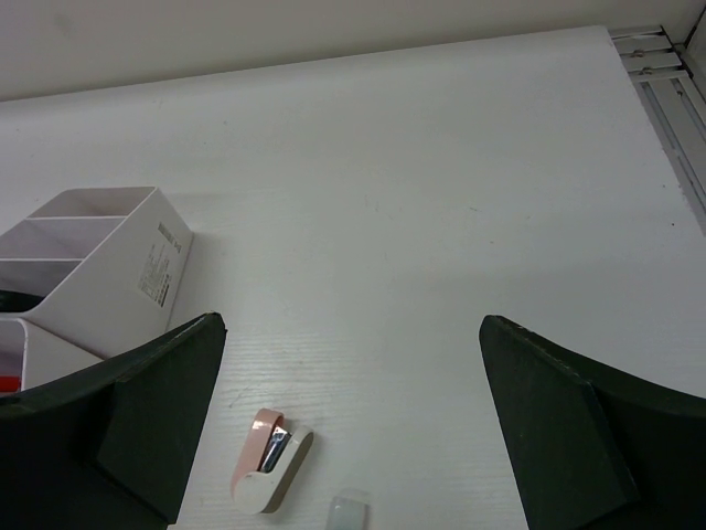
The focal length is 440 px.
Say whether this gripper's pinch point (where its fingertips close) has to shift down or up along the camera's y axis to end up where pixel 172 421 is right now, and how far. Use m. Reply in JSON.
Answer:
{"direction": "down", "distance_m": 0.020}

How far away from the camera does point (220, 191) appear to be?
0.45 metres

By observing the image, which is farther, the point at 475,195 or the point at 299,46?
the point at 299,46

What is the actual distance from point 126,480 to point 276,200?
36.0 centimetres

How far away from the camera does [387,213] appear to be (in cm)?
40.4

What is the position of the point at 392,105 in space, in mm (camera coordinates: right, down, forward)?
(47, -171, 472)

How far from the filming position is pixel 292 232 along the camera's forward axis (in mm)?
409

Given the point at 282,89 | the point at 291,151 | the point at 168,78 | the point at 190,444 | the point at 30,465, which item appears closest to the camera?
the point at 30,465

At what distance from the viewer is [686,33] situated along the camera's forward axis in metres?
0.50

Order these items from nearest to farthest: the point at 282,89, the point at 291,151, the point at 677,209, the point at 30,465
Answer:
the point at 30,465
the point at 677,209
the point at 291,151
the point at 282,89

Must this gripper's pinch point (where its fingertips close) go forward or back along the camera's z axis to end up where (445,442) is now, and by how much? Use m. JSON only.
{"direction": "forward", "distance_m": 0.154}

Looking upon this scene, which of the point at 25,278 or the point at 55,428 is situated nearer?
the point at 55,428

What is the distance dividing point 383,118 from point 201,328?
38.4 centimetres

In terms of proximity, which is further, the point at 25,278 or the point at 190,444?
the point at 25,278

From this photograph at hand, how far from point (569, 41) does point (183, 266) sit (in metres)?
0.48

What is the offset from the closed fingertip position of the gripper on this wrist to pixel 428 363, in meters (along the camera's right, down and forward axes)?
(0.060, 0.056, 0.182)

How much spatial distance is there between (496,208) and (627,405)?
1.115ft

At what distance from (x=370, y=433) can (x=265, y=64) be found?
1.481 ft

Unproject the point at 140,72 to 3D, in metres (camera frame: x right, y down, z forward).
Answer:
(-0.265, -0.242, 0.547)

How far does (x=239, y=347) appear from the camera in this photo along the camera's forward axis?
360 mm

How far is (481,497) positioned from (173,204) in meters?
0.38

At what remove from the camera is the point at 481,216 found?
15.26 inches

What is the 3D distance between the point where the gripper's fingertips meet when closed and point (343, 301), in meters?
0.22

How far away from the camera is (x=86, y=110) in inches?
21.56

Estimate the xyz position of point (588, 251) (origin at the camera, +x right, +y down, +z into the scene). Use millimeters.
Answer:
(198, -10, 357)

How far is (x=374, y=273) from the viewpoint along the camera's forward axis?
37.6cm

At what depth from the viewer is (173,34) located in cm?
50.4
